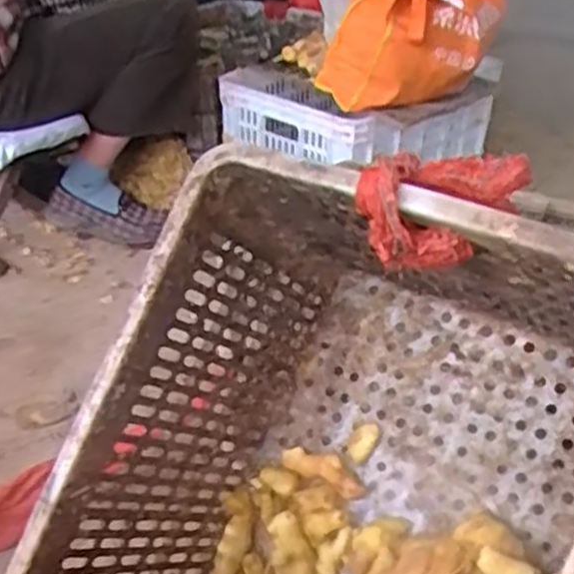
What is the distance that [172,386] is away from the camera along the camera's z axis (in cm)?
61.6

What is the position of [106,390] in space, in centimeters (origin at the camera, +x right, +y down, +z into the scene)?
(-12.9, 7.4, 55.9)

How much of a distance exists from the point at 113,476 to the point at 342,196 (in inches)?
10.82

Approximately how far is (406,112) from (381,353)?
24.95 inches

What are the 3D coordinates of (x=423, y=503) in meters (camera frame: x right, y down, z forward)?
(0.123, 0.194, 0.698)

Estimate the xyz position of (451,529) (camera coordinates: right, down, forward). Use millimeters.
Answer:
(145, 213, 682)

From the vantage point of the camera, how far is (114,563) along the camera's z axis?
2.083 feet

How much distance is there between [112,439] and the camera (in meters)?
0.58

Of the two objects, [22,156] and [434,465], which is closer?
[434,465]

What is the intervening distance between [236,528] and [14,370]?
65.1 centimetres

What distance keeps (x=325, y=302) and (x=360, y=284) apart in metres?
0.04

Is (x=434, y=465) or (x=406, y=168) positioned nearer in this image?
(x=406, y=168)

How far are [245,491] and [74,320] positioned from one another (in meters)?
0.70

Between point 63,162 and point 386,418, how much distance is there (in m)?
0.93

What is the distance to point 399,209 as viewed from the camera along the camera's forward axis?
49.5 centimetres

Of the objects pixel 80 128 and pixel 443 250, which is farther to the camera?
pixel 80 128

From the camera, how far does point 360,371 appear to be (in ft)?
2.49

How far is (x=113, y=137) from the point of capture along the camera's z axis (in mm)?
1395

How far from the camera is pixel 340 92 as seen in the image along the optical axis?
126.4cm

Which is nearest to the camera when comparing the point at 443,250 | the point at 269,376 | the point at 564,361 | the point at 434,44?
the point at 443,250

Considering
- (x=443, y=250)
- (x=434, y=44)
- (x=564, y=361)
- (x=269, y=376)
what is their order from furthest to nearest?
(x=434, y=44)
(x=269, y=376)
(x=564, y=361)
(x=443, y=250)

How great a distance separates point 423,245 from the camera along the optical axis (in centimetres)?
48.6

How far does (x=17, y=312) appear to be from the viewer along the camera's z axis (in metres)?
1.35
